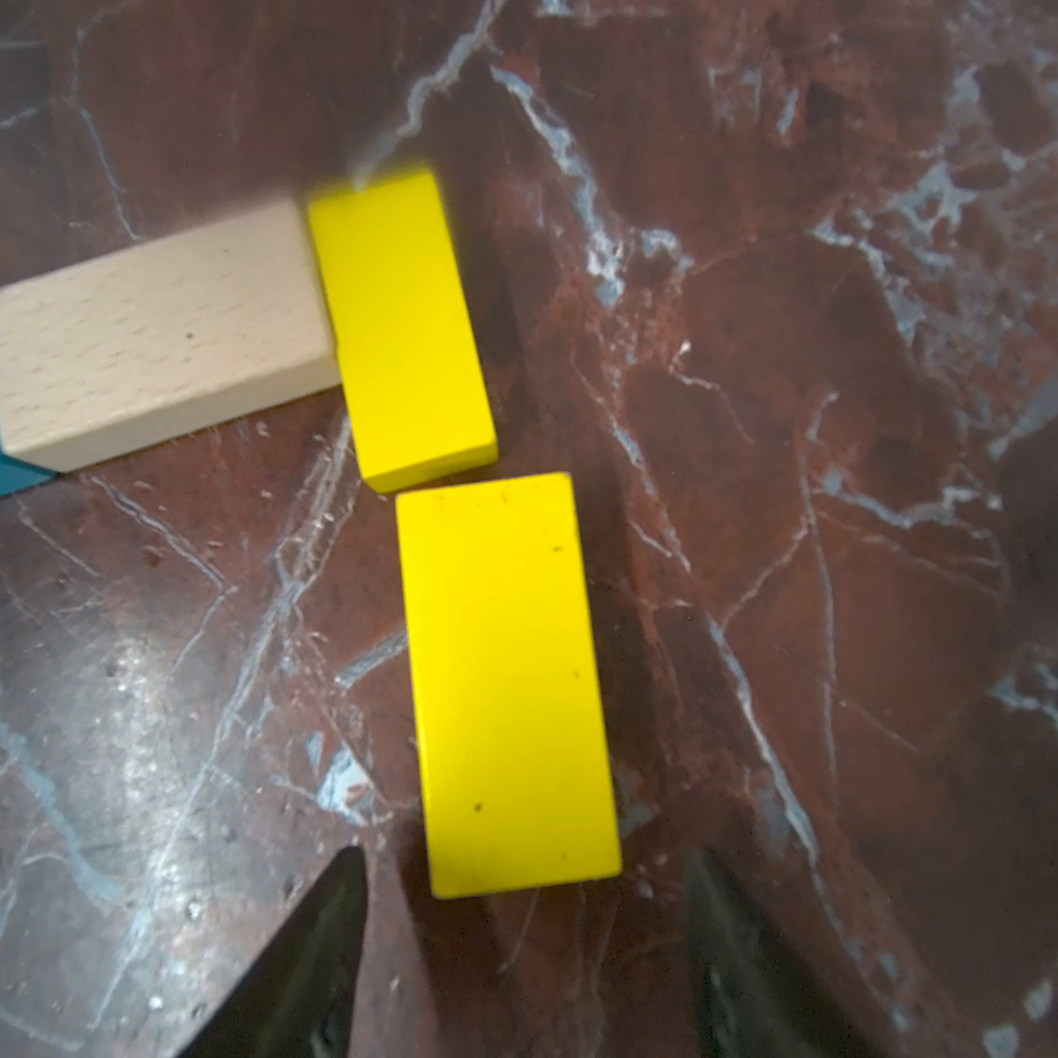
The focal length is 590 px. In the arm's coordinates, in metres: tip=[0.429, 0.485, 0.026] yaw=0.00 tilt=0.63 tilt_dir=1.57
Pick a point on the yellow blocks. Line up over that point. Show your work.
Yellow blocks: pixel (502, 677)
Going straight down, the gripper lands at: (527, 870)
Gap right in the picture ~ -0.004 m
Gap up in the picture ~ 0.029 m
Picture right, in the arm's axes = (cos(yaw), sin(yaw)) = (cos(0.00), sin(0.00)) = (1.000, 0.000)
Picture up, in the arm's axes = (-sin(yaw), cos(yaw)) = (0.000, 1.000)
Move = gap right * picture right + gap up * picture up = -0.004 * (1.000, 0.000) + 0.029 * (0.000, 1.000) = (-0.004, 0.029) m
Target = tip + move = (0.429, 0.485) + (-0.004, 0.029) = (0.425, 0.514) m
Length of the move = sqrt((-0.004)**2 + 0.029**2) = 0.029 m
Lined up already (within 0.02 m)? 0.029 >= 0.02, so no
